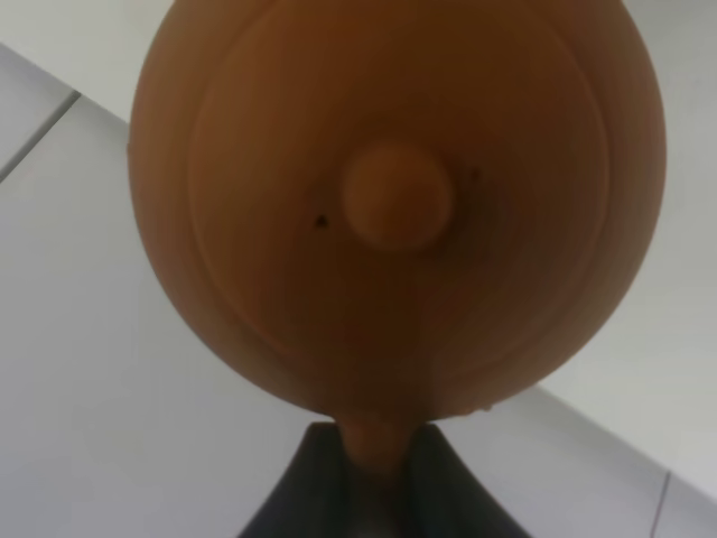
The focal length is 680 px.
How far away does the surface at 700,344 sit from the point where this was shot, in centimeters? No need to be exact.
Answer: 28cm.
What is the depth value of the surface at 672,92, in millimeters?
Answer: 207mm.
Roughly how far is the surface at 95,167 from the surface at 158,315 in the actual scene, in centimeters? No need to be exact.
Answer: 9cm.
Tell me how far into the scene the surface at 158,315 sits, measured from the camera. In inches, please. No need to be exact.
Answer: 15in.
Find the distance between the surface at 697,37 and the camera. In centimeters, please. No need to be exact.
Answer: 19cm.
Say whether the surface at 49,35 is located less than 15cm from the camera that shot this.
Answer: No.
